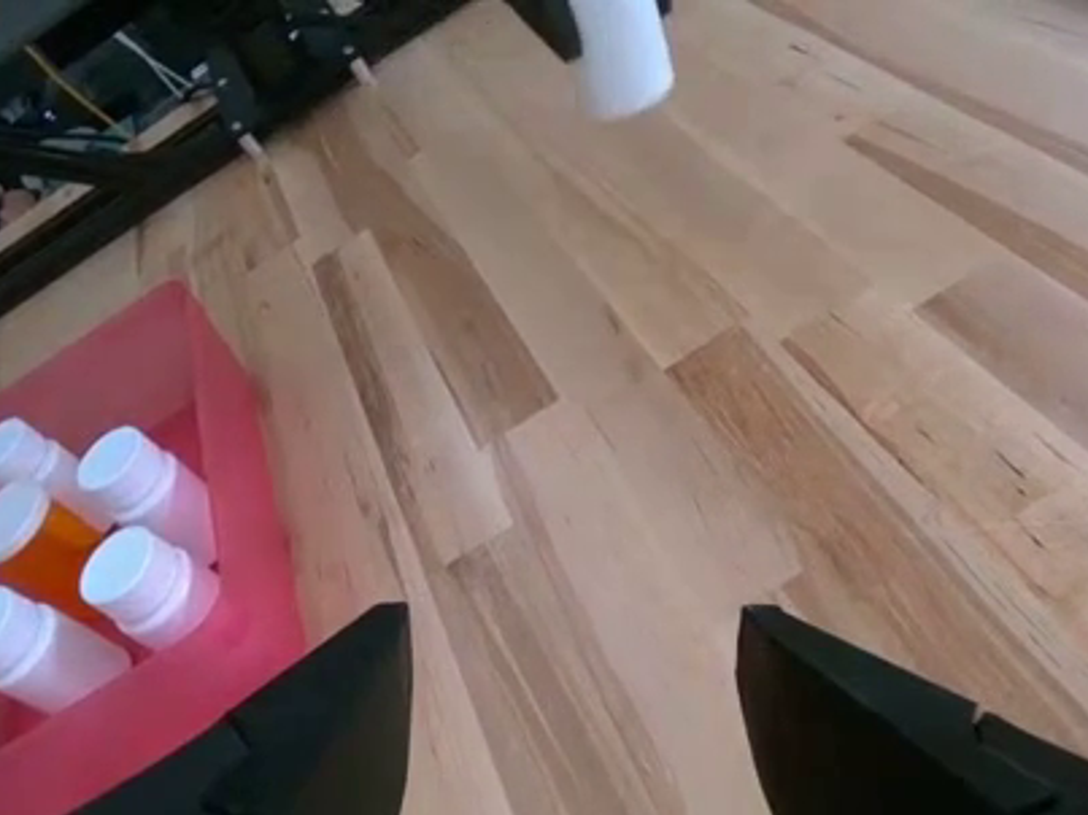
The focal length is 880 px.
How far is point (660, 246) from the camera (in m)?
0.428
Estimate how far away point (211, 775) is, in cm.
6.6
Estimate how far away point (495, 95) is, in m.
0.591
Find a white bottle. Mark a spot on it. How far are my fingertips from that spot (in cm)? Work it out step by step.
Where the fingertips would meet: at (584, 636), depth ≈ 10.9 cm
White bottle: at (31, 649), depth ≈ 36.6 cm
Ahead = object depth − fingertip depth = 36.6 − 10.9 = 25.7 cm
Right of the fingertips ≈ -20.6 cm
Down from the fingertips ≈ 5.0 cm
Straight-line distance = √(ahead² + right² + down²) = √(25.7² + (-20.6)² + 5.0²) = 33.3 cm
